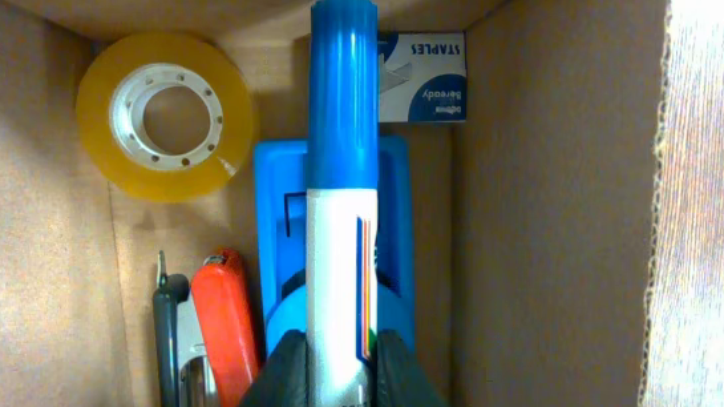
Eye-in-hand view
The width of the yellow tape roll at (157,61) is 5.6 centimeters.
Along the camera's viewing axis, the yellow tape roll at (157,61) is 13.7 centimeters out.
